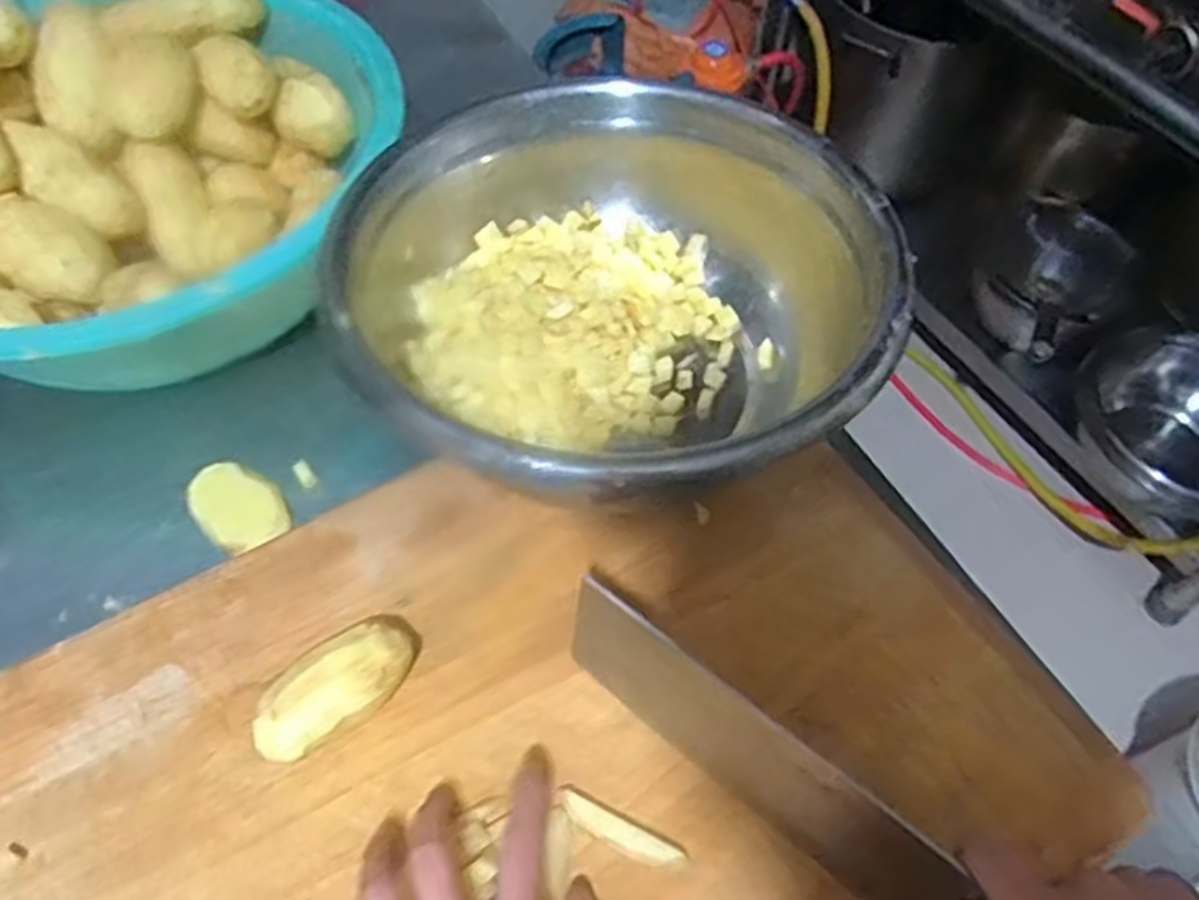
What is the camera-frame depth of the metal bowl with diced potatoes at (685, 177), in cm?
53.7
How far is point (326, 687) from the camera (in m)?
0.42
